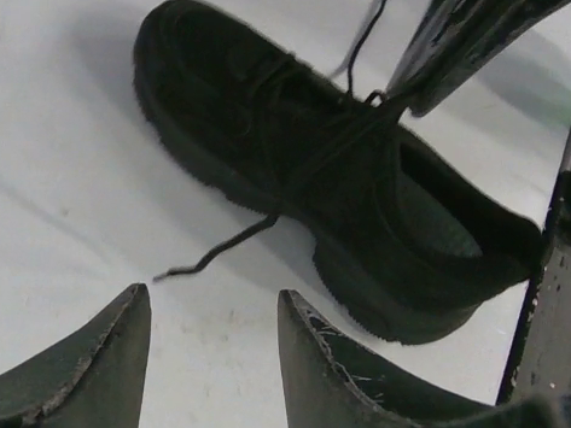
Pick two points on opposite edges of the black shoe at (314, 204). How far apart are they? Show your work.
Real span ~ 23.4 cm
Endpoints: (148, 118), (492, 296)
Span in pixels = sqrt((492 - 148)**2 + (296 - 118)**2) = 387 px
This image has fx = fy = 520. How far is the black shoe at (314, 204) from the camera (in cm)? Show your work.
Distance from the camera = focal length * real span / span in pixels = 520 * 23.4 / 387 = 31.4 cm
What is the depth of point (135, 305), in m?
0.13
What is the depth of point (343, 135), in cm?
27.9
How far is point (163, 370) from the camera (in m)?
0.31
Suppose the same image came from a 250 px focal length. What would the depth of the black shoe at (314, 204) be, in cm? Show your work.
Distance from the camera = focal length * real span / span in pixels = 250 * 23.4 / 387 = 15.1 cm
